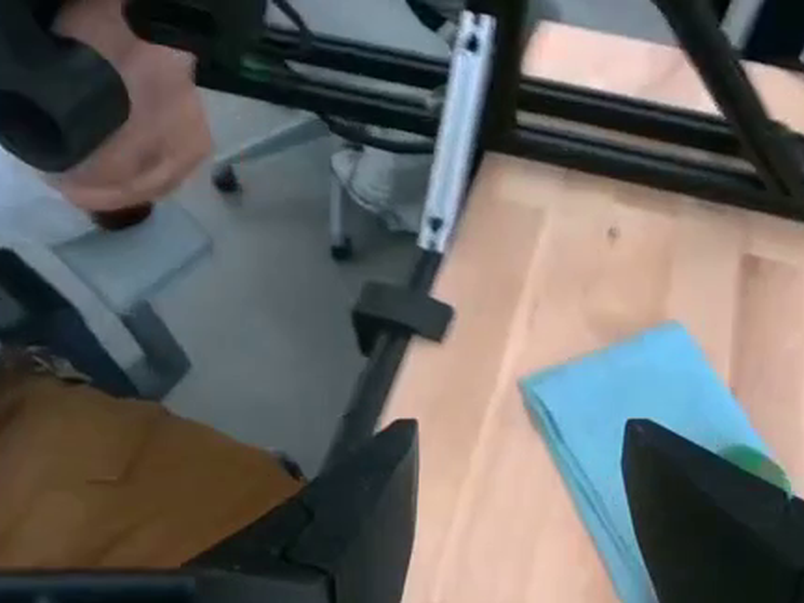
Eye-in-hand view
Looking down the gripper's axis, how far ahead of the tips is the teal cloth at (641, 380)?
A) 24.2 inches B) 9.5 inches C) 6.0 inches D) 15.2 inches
B)
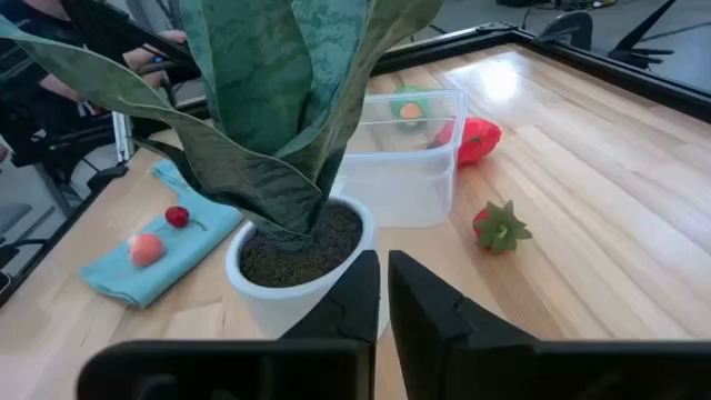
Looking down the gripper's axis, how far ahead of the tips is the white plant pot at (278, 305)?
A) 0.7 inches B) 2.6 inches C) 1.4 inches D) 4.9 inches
B)
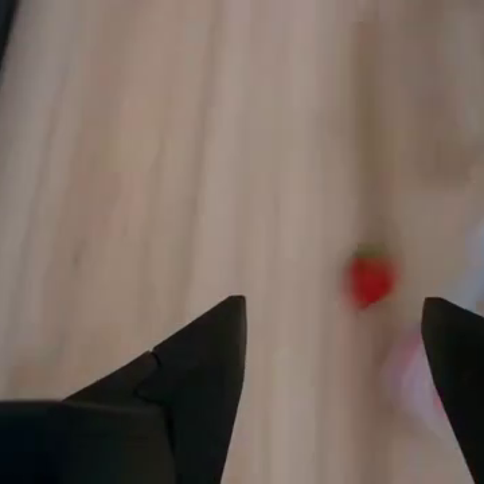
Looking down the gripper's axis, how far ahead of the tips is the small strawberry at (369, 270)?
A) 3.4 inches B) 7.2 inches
B)
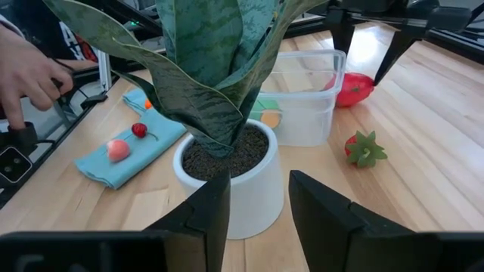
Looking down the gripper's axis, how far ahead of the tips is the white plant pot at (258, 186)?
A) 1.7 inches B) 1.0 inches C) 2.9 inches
C)
